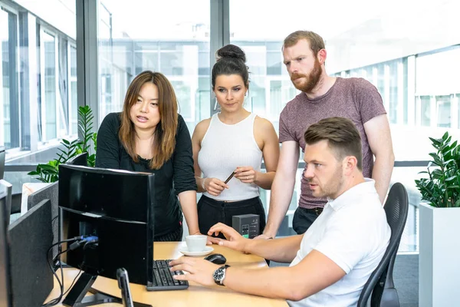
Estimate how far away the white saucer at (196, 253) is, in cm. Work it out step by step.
Edge pixels: (179, 251), (213, 250)
Physical span ≈ 13.8 cm
Span in pixels = √((213 − 179)² + (251 − 250)²) = 34 px
Focal length ≈ 570 px
Distance from the camera = focal length × physical span / span in pixels = 570 × 13.8 / 34 = 231.4 cm
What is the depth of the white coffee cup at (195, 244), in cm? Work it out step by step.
Edge pixels: (185, 241), (207, 241)
Physical span ≈ 8.7 cm
Span in pixels = 207 − 185 = 22 px
Distance from the camera = focal length × physical span / span in pixels = 570 × 8.7 / 22 = 225.4 cm
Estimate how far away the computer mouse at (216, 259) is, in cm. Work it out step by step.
Edge pixels: (205, 257), (226, 262)
Physical span ≈ 8.3 cm
Span in pixels = √((226 − 205)² + (262 − 257)²) = 22 px
Distance from the camera = focal length × physical span / span in pixels = 570 × 8.3 / 22 = 215.0 cm
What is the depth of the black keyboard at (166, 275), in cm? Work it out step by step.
Edge pixels: (146, 285), (189, 285)
Physical span ≈ 15.1 cm
Span in pixels = 189 − 146 = 43 px
Distance from the camera = focal length × physical span / span in pixels = 570 × 15.1 / 43 = 200.2 cm
